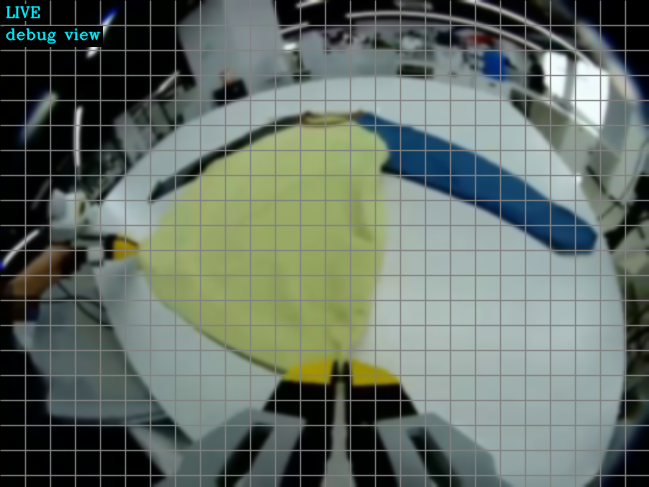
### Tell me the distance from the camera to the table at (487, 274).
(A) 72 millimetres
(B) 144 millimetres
(B)

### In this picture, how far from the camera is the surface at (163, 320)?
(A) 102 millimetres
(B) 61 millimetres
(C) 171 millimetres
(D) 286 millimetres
(C)

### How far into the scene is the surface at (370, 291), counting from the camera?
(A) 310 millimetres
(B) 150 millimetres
(B)

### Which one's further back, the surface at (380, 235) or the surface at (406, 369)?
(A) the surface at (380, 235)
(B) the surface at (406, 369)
(A)

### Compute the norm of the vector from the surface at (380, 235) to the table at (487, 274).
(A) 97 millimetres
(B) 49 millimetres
(A)

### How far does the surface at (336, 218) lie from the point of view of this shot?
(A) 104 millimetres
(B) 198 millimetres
(B)

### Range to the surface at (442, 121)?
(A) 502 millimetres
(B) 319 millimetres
(B)

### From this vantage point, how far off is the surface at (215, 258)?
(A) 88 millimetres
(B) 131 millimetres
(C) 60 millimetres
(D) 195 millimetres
(D)

